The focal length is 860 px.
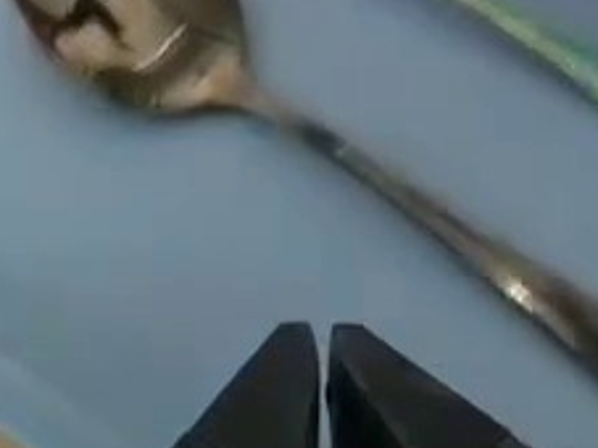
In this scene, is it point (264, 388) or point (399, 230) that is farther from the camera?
point (399, 230)

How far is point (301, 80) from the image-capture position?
200mm

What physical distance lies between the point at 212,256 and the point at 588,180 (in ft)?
0.278

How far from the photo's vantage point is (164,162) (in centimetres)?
19.6

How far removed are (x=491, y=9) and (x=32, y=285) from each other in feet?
0.405

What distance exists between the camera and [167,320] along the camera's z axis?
18.5cm

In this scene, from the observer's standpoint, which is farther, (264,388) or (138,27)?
(138,27)

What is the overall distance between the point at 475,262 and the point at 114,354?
0.261 ft

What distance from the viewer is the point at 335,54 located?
7.97 inches

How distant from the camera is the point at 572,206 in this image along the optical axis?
0.622 feet

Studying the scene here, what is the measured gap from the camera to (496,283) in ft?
0.594

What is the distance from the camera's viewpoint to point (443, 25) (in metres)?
0.205

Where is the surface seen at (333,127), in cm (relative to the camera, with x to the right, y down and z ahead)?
(0.7, -2.2, 19.7)

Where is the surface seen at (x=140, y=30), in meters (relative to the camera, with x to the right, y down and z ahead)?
(-0.036, -0.044, 0.191)

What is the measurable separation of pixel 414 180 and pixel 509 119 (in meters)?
0.026

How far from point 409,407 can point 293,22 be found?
0.141 metres

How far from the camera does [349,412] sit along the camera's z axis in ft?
0.287

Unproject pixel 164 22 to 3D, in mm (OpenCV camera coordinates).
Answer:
(-31, -46, 192)

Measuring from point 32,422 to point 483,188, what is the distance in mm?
109

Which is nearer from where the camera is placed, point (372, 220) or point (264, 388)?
point (264, 388)

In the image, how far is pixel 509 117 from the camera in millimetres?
197
